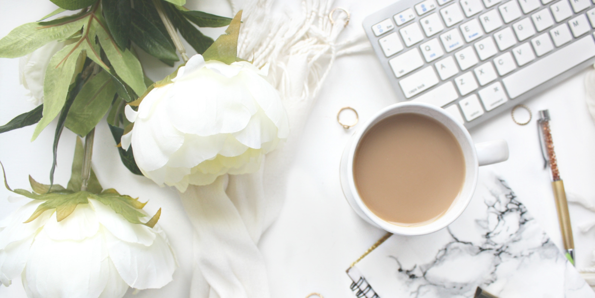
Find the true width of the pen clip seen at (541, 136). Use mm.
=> My estimate is 4 millimetres.
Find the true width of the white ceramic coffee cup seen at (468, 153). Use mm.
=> My estimate is 96 millimetres.
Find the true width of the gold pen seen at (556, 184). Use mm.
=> My estimate is 10 millimetres.
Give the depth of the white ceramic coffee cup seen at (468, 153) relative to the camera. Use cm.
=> About 30.2 centimetres.
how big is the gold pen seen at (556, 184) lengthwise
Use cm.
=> Estimated 13.9 centimetres.
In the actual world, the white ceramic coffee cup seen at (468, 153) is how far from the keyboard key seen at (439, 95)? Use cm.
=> Close to 5.9 centimetres.
